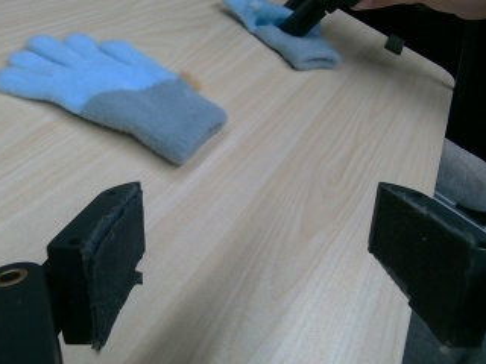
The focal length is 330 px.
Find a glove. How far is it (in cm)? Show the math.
Location: (100, 79)
Opposite edges: (22, 50), (217, 130)
Size in pixels = √((217 - 22)² + (130 - 50)²) = 211 px
Physical size ≈ 13.6 cm
Depth = focal length · physical size / size in pixels = 330 · 13.6 / 211 = 21.3 cm
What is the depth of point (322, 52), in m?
0.31
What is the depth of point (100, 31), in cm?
25.3
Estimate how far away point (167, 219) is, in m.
0.17
